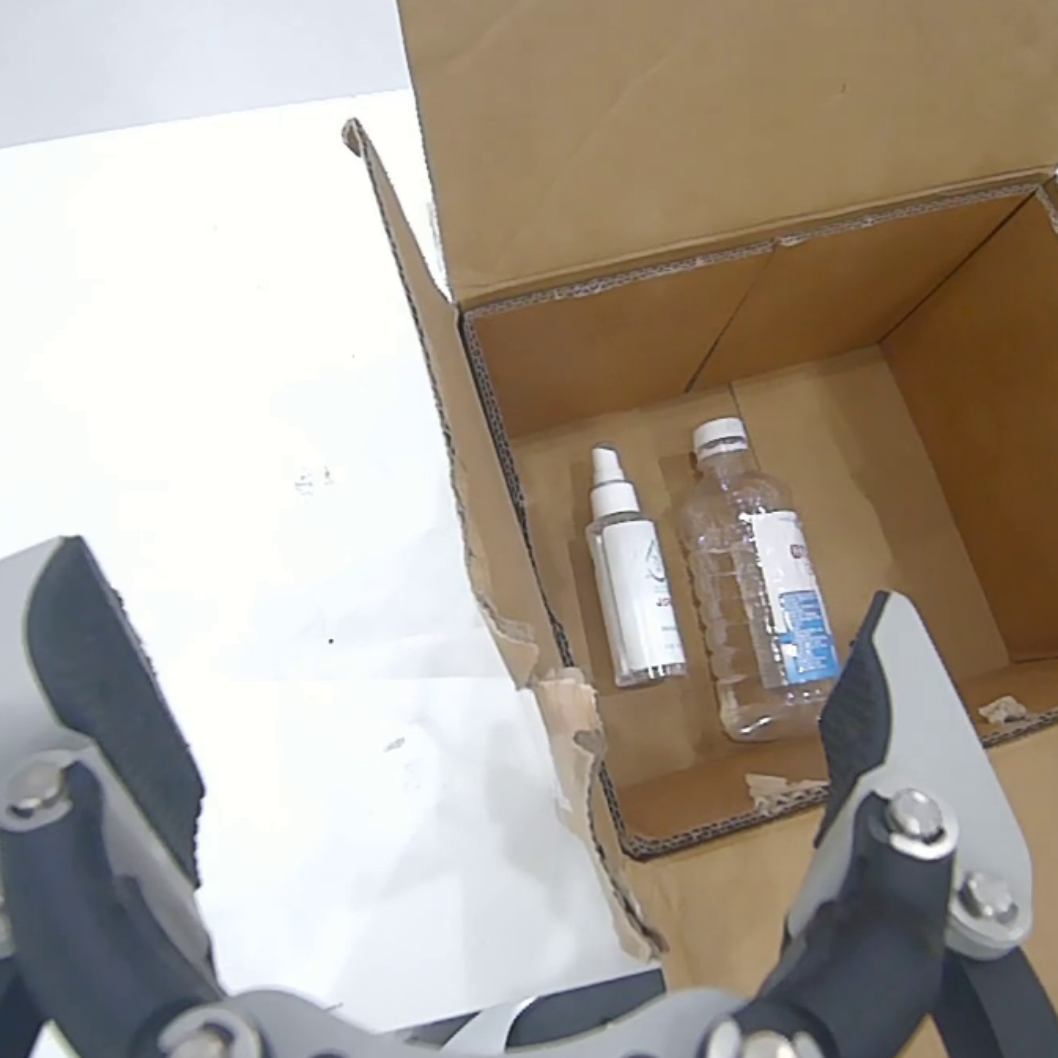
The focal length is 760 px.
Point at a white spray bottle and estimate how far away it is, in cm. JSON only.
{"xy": [633, 592], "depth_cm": 41.4}
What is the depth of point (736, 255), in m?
0.338
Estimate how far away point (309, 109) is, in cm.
52.0
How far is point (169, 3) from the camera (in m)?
1.268
